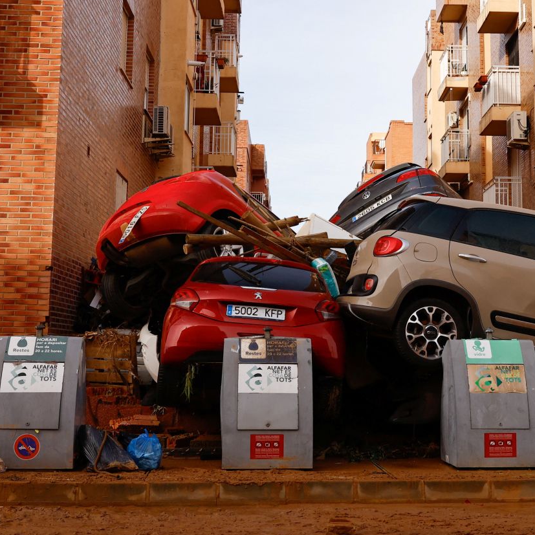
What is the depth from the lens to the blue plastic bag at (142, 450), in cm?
862.5
